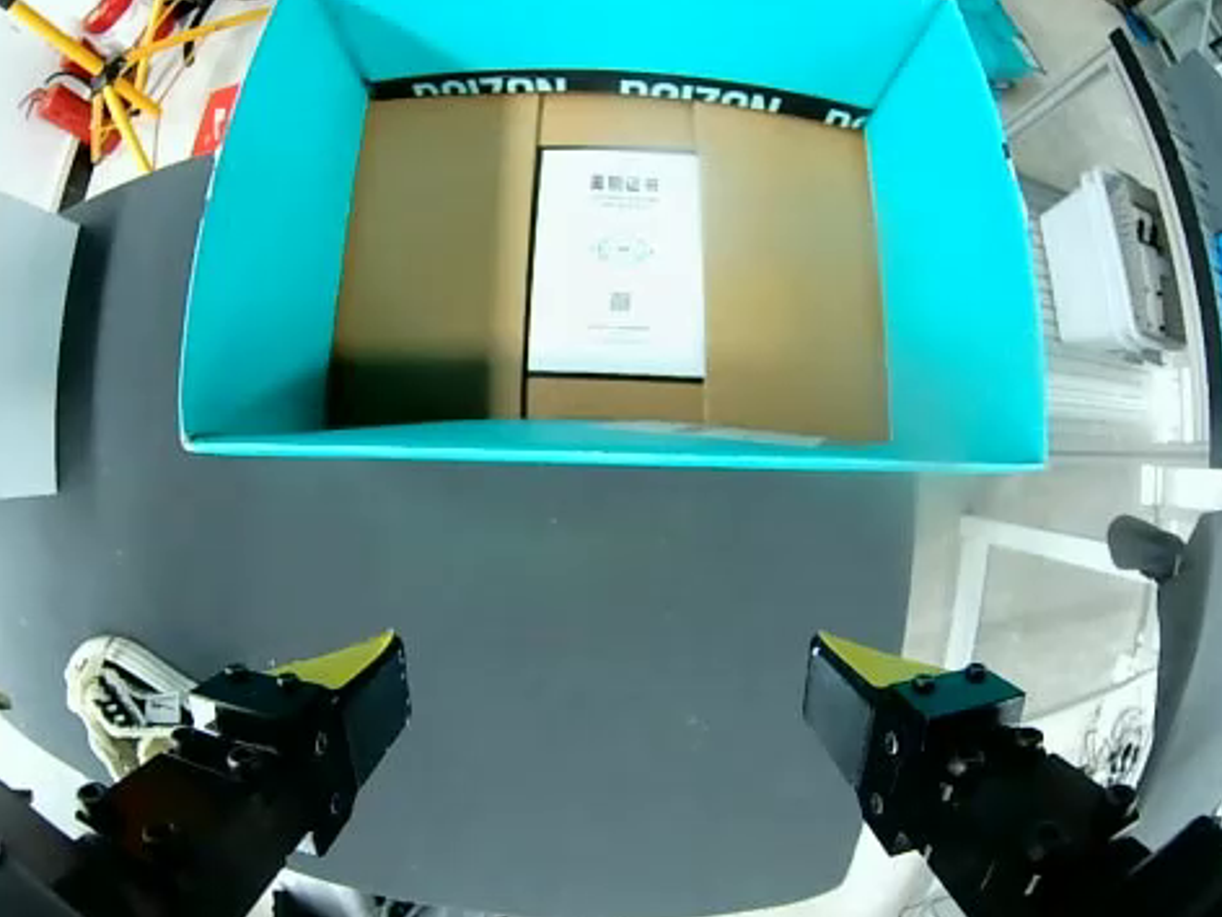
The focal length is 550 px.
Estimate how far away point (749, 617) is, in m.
0.352
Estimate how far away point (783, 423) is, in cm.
35.0
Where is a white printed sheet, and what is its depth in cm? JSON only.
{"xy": [614, 262], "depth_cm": 34.9}
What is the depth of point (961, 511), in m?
0.435
